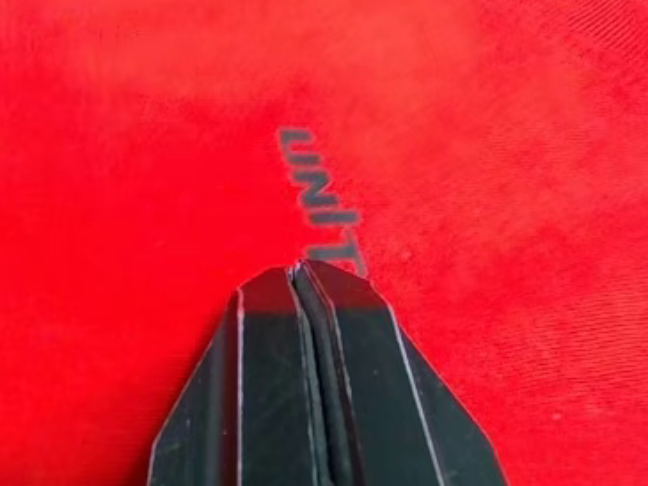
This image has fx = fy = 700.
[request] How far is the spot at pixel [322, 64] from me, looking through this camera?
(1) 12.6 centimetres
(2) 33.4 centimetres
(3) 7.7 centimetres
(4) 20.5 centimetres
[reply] (1)
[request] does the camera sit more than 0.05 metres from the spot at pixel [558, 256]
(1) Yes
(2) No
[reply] (1)
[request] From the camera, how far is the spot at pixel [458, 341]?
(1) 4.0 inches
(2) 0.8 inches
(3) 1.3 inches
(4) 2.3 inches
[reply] (1)
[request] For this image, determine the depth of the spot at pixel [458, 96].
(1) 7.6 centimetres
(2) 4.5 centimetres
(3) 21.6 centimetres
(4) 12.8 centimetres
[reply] (4)
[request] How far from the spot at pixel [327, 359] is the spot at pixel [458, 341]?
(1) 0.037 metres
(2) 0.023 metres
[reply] (1)
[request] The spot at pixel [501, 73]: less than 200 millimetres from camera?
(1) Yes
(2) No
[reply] (1)
